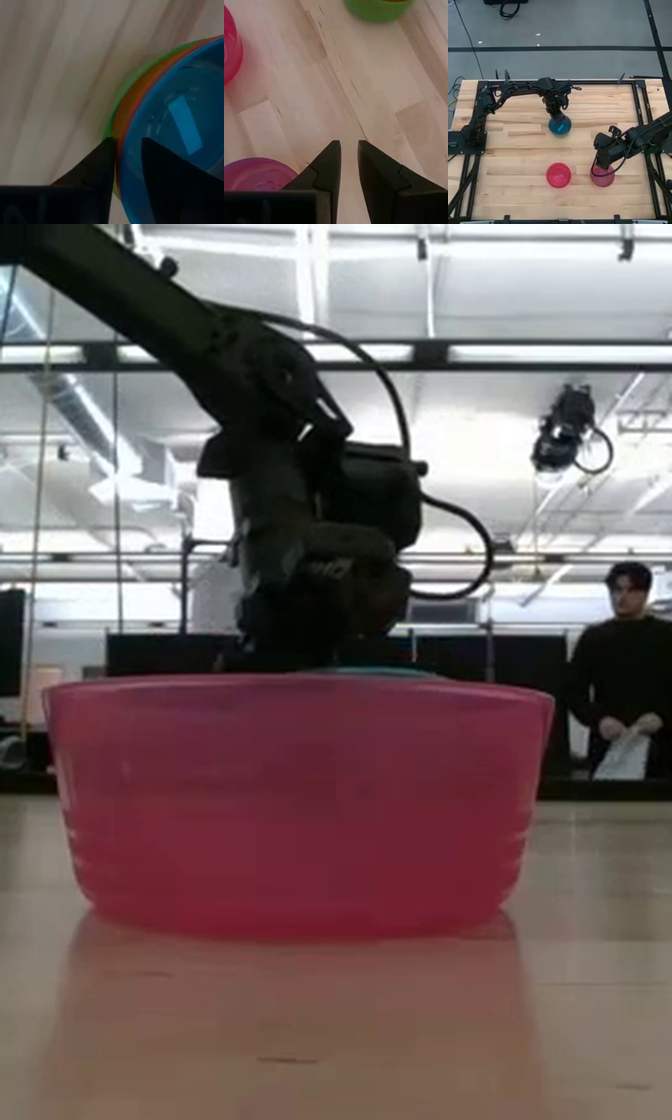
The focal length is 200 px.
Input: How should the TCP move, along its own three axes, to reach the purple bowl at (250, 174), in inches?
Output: left by 4.3, down by 3.8 and forward by 4.1
